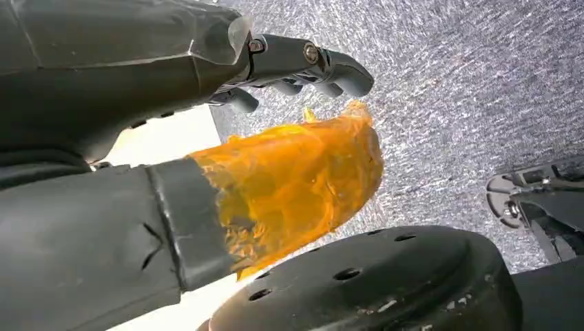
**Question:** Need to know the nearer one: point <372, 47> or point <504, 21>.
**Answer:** point <504, 21>

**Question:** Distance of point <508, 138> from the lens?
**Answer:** ~45.7 cm

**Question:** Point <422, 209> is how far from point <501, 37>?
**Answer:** ~33.2 cm

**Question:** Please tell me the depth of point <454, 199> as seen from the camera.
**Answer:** ~54.9 cm

